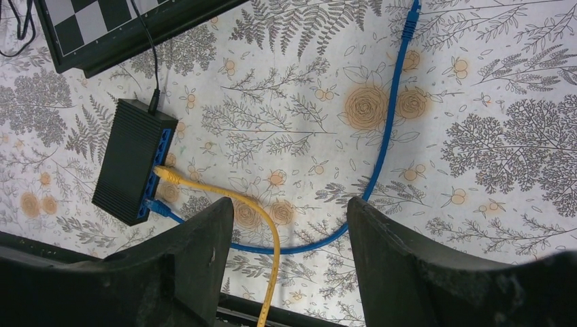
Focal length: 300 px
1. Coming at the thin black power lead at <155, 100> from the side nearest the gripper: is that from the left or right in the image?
Right.
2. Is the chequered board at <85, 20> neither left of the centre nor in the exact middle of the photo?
No.
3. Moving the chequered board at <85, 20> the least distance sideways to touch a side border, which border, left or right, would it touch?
Left.
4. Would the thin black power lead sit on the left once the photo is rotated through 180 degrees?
No.
